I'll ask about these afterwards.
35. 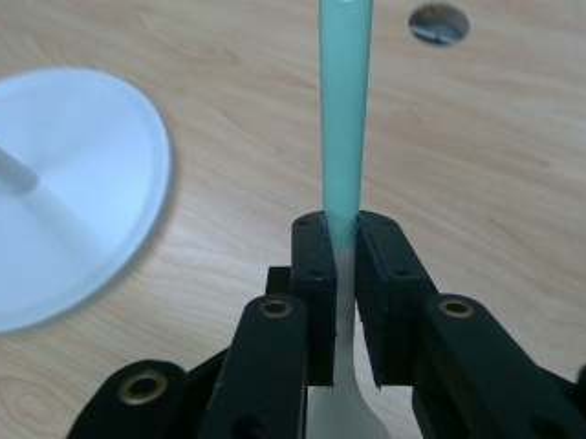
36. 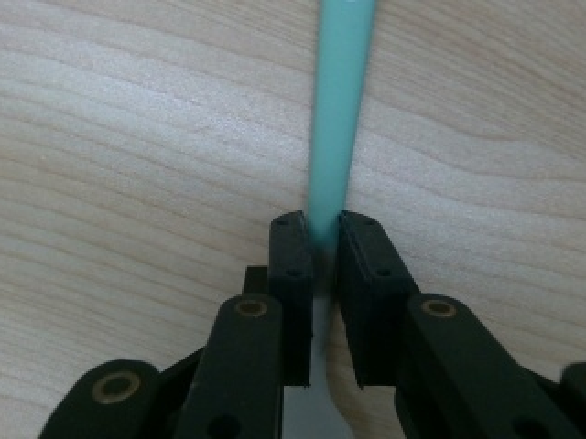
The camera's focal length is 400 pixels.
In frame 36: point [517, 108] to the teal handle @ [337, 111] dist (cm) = 6
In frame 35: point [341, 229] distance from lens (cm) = 10
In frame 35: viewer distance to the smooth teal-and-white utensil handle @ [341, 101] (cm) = 8
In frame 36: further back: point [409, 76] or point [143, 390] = point [409, 76]
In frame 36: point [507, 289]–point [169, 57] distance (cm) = 12
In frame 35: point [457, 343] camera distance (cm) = 6
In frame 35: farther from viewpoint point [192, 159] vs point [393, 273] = point [192, 159]
